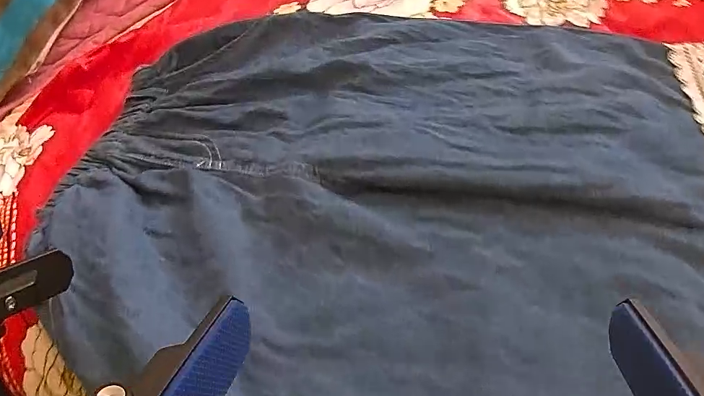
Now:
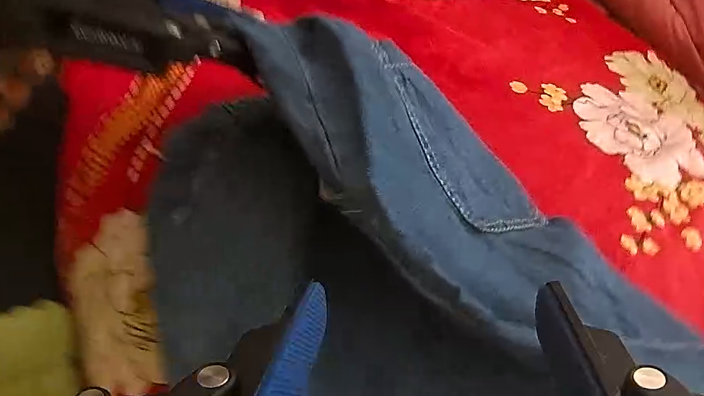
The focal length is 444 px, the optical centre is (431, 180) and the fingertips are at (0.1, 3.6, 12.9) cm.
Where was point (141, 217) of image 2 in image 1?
[36, 322]
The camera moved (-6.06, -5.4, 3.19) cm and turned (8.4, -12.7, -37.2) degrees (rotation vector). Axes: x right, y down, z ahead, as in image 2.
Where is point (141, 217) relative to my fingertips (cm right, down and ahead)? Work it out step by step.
Match in image 1: (36, 322)
Lens distortion: too large to triangulate
Depth ~ 19.6 cm
Right of the camera ~ -15.2 cm
Down from the camera ~ 1.9 cm
From the fingertips = (right, down, depth) - fingertips = (-15.2, 1.9, 19.6) - (0.1, 3.6, 12.9) = (-15.3, -1.7, 6.7) cm
Between the fingers? no
